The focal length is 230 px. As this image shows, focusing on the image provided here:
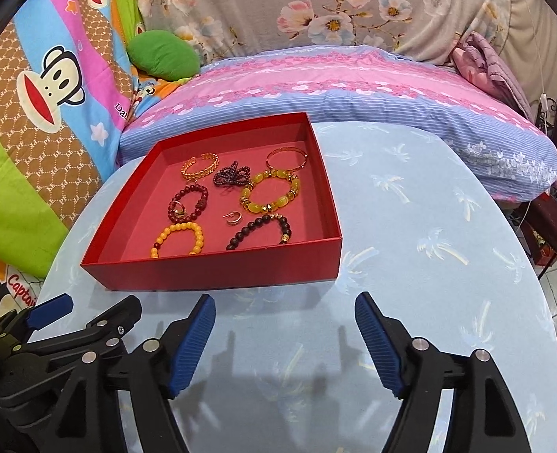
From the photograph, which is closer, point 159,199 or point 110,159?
point 159,199

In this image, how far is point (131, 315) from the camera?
0.119 metres

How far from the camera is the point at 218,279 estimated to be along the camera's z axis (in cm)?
17.8

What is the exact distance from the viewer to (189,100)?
516 millimetres

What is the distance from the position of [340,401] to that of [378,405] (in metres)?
0.026

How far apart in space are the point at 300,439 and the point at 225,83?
762 mm

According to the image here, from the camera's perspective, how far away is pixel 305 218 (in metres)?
0.231

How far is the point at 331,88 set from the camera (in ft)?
1.407

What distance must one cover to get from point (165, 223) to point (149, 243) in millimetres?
32

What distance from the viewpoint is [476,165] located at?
36.9 cm

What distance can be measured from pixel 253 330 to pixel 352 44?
1257mm

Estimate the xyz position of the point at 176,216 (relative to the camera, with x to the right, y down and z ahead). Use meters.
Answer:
(-0.123, -0.013, 0.265)

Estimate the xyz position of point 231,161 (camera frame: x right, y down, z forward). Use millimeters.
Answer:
(-69, -96, 332)

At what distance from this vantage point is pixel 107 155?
16.41 inches

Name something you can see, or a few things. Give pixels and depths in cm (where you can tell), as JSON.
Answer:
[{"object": "table", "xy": [428, 225], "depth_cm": 20.1}, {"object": "yellow bead bracelet", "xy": [179, 239]}, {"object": "red tray", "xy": [215, 271], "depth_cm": 16.8}, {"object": "green cushion", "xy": [164, 54], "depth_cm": 65.8}]

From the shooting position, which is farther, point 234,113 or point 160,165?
point 234,113

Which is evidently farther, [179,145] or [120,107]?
[120,107]

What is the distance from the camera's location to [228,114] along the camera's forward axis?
42.3 cm
